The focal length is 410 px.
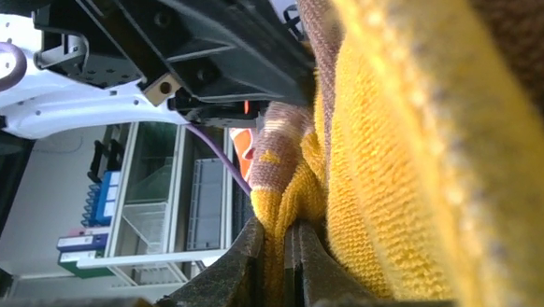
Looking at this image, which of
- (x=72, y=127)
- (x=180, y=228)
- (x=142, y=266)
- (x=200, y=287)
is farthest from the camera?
(x=142, y=266)

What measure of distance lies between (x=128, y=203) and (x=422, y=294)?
2951 mm

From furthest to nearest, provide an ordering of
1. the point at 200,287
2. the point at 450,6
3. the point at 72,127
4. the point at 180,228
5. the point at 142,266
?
1. the point at 142,266
2. the point at 180,228
3. the point at 72,127
4. the point at 200,287
5. the point at 450,6

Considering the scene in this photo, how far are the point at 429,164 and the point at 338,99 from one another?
2.00 inches

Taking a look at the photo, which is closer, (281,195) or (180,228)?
(281,195)

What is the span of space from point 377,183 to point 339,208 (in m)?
0.028

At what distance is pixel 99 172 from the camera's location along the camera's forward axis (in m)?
2.878

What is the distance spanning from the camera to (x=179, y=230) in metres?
2.540

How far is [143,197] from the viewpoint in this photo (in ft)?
9.384

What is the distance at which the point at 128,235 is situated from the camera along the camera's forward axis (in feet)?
9.152

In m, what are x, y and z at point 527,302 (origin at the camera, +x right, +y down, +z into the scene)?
(0.034, 0.020, 0.050)

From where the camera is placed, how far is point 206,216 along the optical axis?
2.476 m

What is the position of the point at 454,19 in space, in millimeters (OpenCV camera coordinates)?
(28, -21, 62)

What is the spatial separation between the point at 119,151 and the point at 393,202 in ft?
10.003

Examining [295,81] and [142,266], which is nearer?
[295,81]

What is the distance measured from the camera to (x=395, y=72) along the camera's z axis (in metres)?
0.065

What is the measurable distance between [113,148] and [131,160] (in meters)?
0.169

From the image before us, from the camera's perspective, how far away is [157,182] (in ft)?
9.456

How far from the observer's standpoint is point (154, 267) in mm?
2774

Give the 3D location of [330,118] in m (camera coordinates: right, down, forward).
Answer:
(0.018, -0.011, 0.125)

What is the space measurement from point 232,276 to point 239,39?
0.282 ft

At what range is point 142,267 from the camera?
2.789 m
